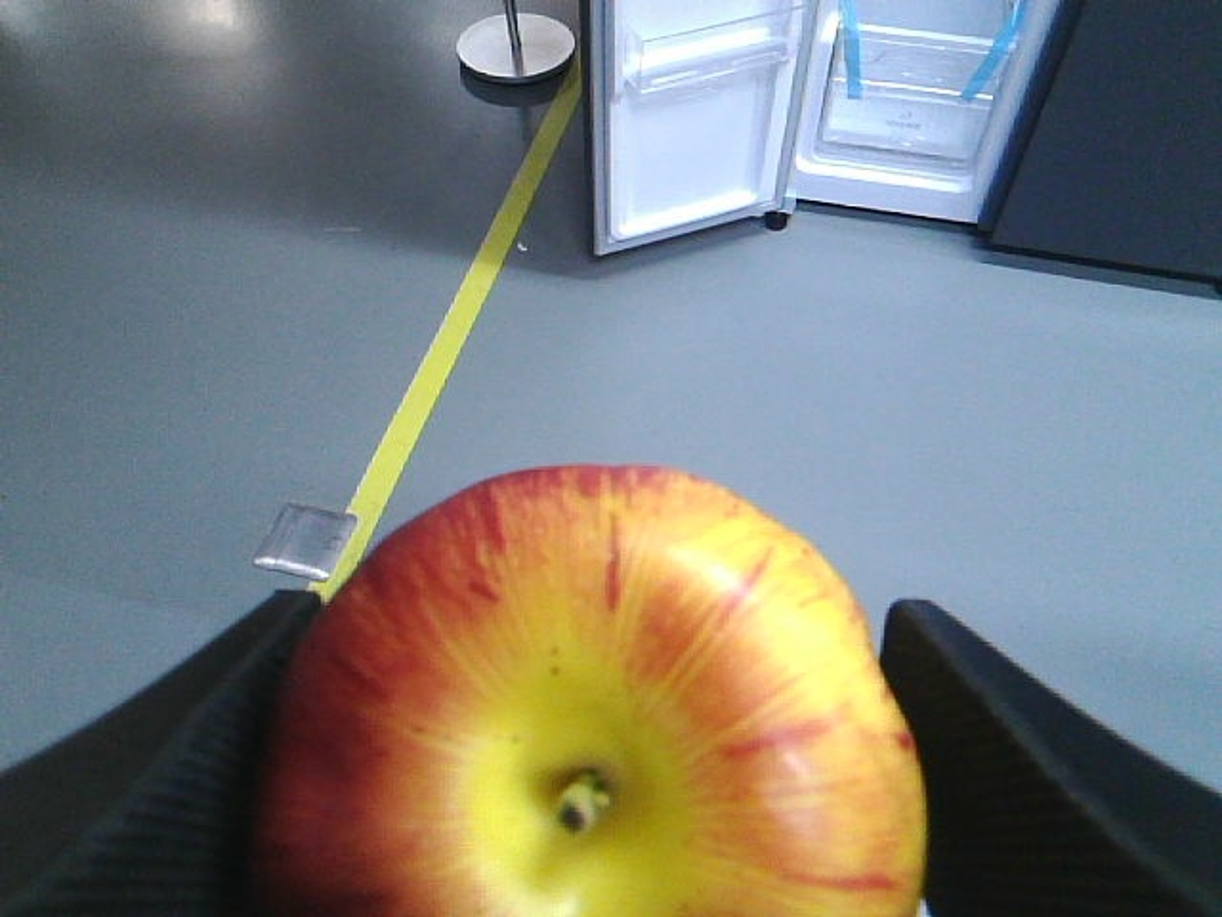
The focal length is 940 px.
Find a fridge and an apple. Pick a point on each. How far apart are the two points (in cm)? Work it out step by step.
Fridge: pixel (736, 109), depth ≈ 158.1 cm
Apple: pixel (592, 696), depth ≈ 9.6 cm
Difference across the image ≈ 60.1 cm
Depth difference = 158.1 − 9.6 = 148.5 cm
Distance = √(difference across the image² + depth difference²) = √(60.1² + 148.5²) = 160.2 cm
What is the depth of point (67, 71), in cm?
225.2
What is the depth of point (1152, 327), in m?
1.649
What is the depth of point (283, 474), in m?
1.489
